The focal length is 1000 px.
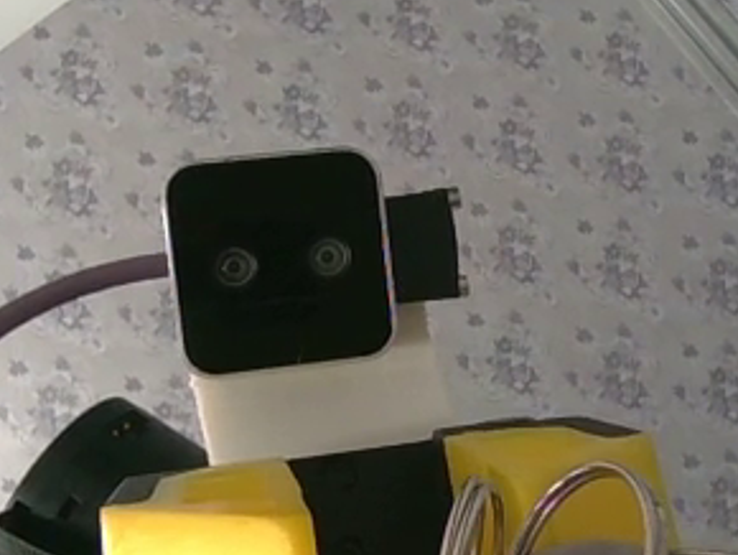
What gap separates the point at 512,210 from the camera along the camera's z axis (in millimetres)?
791

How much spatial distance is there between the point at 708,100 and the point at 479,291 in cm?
25.0

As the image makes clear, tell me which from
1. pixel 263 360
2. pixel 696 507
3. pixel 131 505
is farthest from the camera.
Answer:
pixel 696 507

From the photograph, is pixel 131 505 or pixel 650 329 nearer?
pixel 131 505

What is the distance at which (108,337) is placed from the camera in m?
0.769

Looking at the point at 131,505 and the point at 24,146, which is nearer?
the point at 131,505

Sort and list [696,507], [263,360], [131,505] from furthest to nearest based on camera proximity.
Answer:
[696,507], [263,360], [131,505]

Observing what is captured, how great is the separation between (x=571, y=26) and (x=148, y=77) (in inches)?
13.50

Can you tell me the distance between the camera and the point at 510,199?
792 millimetres

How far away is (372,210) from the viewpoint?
0.203 m

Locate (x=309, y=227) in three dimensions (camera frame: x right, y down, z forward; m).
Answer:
(-0.012, -0.010, 0.201)

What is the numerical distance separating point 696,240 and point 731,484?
197mm

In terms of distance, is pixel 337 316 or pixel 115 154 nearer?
pixel 337 316

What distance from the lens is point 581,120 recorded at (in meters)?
0.801

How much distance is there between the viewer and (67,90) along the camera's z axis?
0.791 metres

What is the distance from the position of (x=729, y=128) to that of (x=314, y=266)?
686 millimetres

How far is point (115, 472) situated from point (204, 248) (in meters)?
0.088

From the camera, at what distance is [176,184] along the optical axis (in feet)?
0.650

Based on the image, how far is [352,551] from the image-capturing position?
0.593ft

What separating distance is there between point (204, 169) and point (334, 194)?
2.6cm

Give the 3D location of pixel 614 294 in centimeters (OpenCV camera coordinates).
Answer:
(19.6, 1.3, 78.4)

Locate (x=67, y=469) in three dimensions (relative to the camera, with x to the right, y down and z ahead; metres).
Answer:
(-0.077, 0.050, 0.260)

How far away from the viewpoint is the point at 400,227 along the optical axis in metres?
0.207
